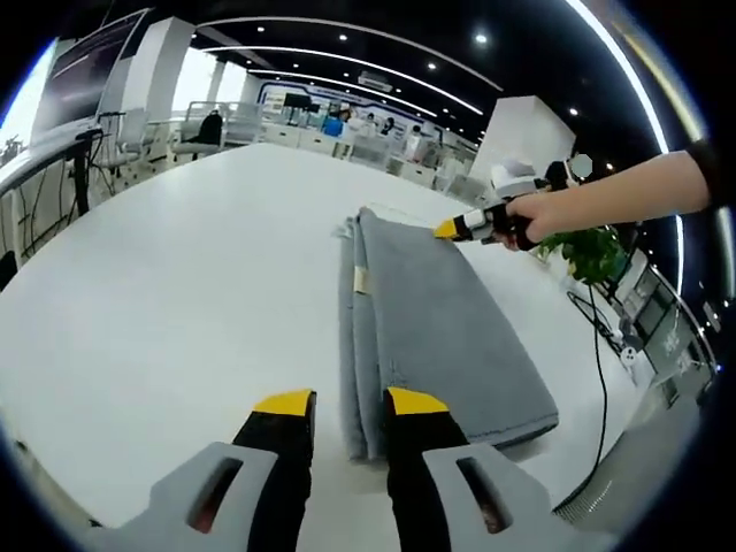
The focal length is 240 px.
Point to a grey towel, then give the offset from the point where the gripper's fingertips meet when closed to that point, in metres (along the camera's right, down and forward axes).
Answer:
(426, 316), offset (0.062, -0.017, 0.088)

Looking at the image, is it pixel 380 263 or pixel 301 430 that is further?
pixel 380 263

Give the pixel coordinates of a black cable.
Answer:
(598,368)

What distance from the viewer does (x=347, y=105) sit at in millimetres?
4928

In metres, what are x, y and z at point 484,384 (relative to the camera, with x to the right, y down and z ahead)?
(0.097, 0.081, 0.159)

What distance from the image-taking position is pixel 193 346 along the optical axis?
0.13 m

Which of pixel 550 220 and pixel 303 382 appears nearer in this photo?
pixel 303 382

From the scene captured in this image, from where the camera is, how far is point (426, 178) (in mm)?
2602

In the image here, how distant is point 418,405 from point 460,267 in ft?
0.87

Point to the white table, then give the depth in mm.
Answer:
(173, 288), 159 mm

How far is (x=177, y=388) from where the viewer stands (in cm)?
10.3

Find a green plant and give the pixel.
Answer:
(596, 247)

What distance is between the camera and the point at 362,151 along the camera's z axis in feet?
8.19

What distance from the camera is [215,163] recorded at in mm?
473

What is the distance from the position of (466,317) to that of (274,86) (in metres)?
7.13

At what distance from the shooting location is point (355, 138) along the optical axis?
2.44m

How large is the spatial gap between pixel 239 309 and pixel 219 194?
26.0 centimetres

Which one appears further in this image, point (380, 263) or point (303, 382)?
point (380, 263)

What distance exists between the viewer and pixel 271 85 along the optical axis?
4591 mm

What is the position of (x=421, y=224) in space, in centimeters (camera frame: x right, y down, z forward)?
(13.4, -12.0, 51.1)

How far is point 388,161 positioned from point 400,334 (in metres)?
2.79
